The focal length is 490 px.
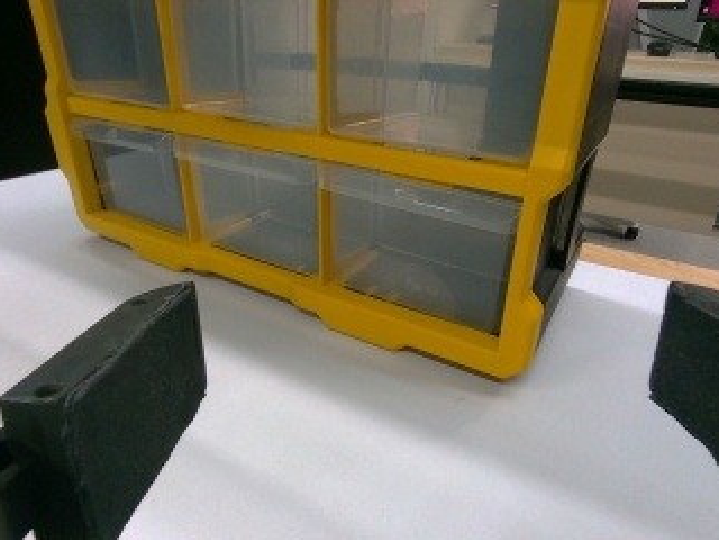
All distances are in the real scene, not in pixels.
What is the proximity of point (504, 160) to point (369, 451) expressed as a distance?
14.9 centimetres

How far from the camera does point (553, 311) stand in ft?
1.01

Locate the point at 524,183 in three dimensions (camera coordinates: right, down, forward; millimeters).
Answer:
(75, -39, 217)

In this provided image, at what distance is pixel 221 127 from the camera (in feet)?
1.02

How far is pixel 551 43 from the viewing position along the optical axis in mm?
199

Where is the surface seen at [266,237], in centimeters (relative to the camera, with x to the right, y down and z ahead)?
(-6.4, -2.2, 33.9)

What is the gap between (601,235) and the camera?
74.60 inches

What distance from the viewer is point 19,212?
495 millimetres

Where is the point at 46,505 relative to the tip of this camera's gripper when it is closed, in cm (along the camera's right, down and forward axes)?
(-5.5, 2.4, -4.6)

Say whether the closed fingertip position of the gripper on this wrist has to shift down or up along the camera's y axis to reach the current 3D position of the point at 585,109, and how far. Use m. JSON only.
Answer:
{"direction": "up", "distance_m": 0.073}

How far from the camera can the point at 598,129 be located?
25.8 centimetres

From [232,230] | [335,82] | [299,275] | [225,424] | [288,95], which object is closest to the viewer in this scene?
[225,424]

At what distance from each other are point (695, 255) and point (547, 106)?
1.92 metres

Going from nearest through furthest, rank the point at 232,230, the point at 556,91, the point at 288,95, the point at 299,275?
the point at 556,91 → the point at 288,95 → the point at 299,275 → the point at 232,230

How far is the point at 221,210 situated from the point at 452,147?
0.605 ft

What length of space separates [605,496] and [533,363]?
90 mm

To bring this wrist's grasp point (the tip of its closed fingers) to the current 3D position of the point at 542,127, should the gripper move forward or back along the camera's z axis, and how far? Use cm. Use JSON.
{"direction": "forward", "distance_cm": 9.3}

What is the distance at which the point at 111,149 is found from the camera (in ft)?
1.30

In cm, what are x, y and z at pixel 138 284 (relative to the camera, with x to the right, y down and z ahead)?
(-16.3, 1.1, 36.8)

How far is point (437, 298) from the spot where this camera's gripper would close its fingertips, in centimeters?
17.2

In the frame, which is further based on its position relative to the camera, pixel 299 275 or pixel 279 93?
pixel 299 275

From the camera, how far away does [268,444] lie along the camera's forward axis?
23.0 cm

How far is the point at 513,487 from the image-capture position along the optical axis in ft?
0.68

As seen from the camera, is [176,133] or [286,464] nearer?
[286,464]

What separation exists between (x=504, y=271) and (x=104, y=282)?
28.9 cm

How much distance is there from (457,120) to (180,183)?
214 mm

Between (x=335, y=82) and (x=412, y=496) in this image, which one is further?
(x=335, y=82)
